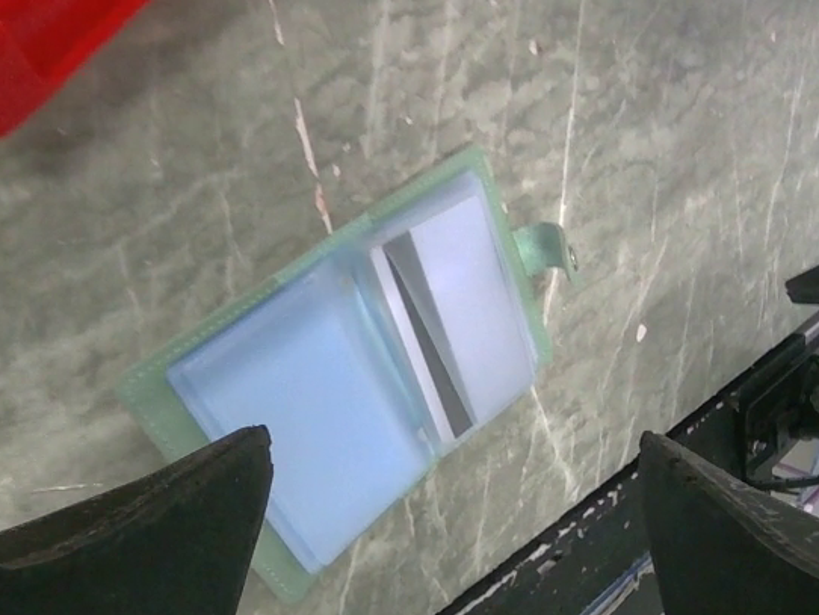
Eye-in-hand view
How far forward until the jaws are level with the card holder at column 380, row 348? 7.2 centimetres
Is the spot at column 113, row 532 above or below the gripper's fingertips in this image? Below
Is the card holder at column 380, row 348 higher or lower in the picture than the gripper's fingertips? Higher
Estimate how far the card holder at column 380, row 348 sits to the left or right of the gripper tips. Left 3.0 centimetres
